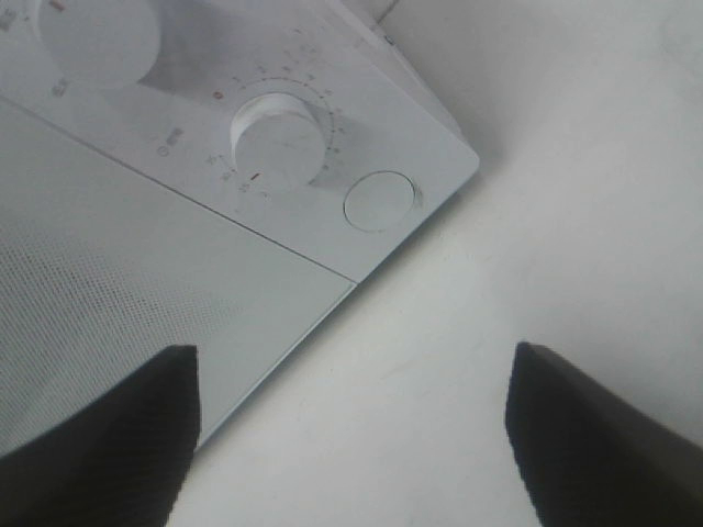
### What is the direct line distance between the spot at pixel x=688, y=312 and the spot at pixel x=576, y=52? Give it in millimeters. Answer in JSON.
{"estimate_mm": 149}

### Less than 100 millimetres between the lens and the spot at pixel x=590, y=41? Answer in JSON.
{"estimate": false}

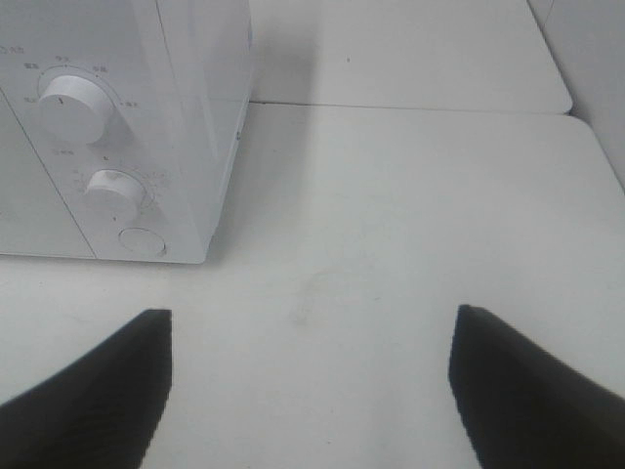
### What is the direct line distance between the spot at pixel x=350, y=393 and the spot at pixel x=25, y=196? Give it in millimeters. Answer in JSON.
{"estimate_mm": 276}

### Less than 600 millimetres between the lens and the spot at pixel x=56, y=319? Answer in JSON.
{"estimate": true}

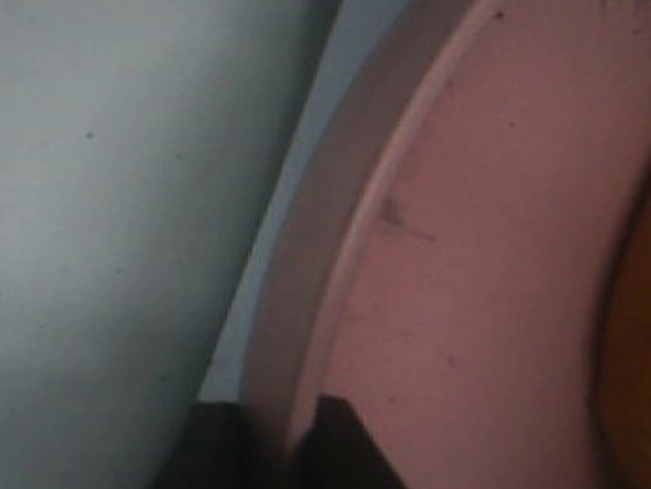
### What is the direct line distance between the spot at pixel x=364, y=40 and the spot at pixel x=517, y=69? Give it in millimeters. Answer in JSON.
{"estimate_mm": 35}

### Less than 100 millimetres between the lens and the spot at pixel x=517, y=69? Answer in JSON.
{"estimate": false}

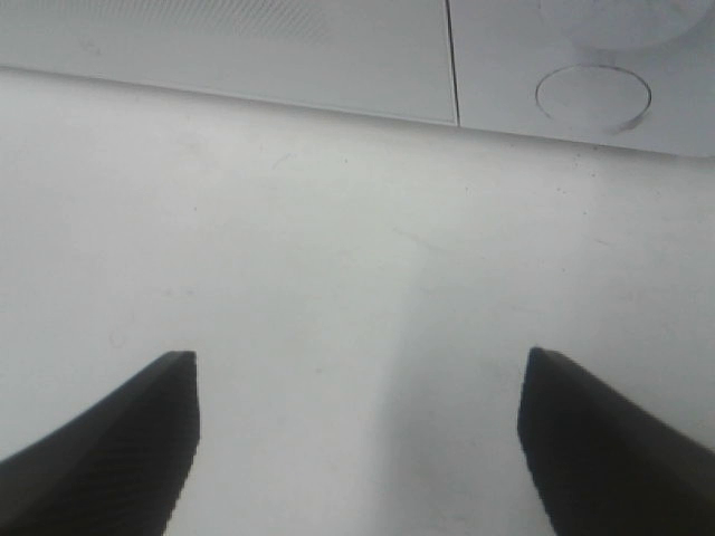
### What is the direct line distance between the spot at pixel x=6, y=242 and the spot at pixel x=112, y=120? Give it in millimeters. Answer in JSON.
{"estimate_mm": 82}

### Less than 100 millimetres between the lens and the spot at pixel x=112, y=120? Answer in JSON.
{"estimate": false}

